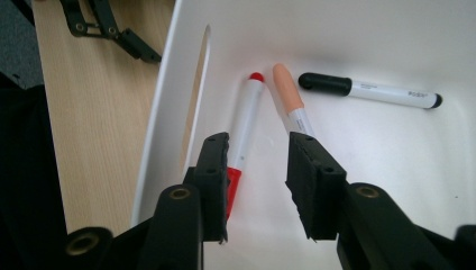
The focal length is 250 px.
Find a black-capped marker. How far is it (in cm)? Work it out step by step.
Pixel: (342, 87)
Edges: (298, 79), (442, 101)
Size in the image = sqrt((442 - 298)^2 + (101 - 79)^2) = 146 px
Real size: about 13.5 cm
Depth = focal length * real size / size in the image = 250 * 13.5 / 146 = 23.1 cm
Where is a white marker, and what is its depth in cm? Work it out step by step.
Pixel: (293, 104)
Edges: (283, 105), (299, 98)
Size in the image = sqrt((299 - 283)^2 + (105 - 98)^2) = 17 px
Real size: about 1.6 cm
Depth = focal length * real size / size in the image = 250 * 1.6 / 17 = 23.5 cm
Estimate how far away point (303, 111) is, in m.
0.223
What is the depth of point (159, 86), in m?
0.077
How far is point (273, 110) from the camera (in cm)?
22.9
